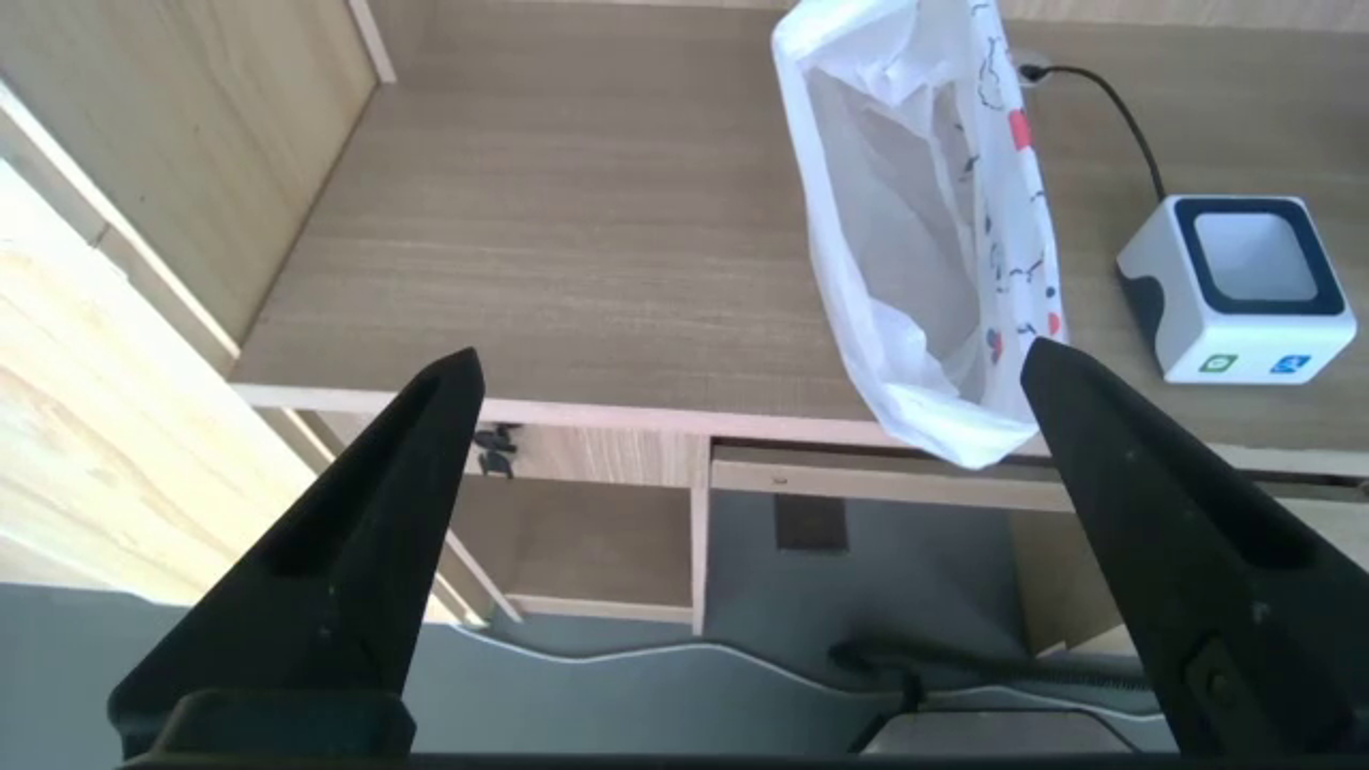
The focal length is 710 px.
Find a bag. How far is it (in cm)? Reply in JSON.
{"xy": [929, 214], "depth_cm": 51.5}
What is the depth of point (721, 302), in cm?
49.6
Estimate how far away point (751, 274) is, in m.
0.510
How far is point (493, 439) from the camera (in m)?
0.493
